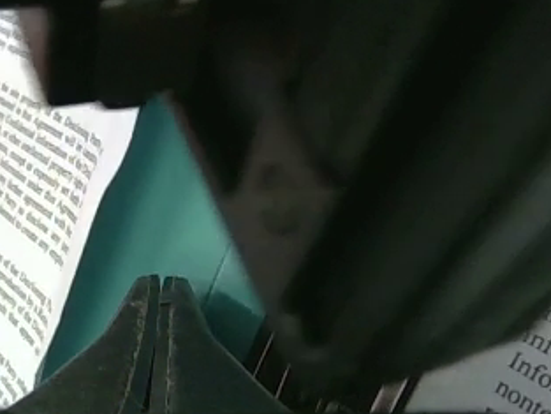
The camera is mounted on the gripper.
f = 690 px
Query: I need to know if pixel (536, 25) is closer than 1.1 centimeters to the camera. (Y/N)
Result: N
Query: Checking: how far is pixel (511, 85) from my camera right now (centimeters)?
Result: Its depth is about 2.7 centimeters.
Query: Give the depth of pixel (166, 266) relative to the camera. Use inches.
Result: About 6.2 inches from the camera.
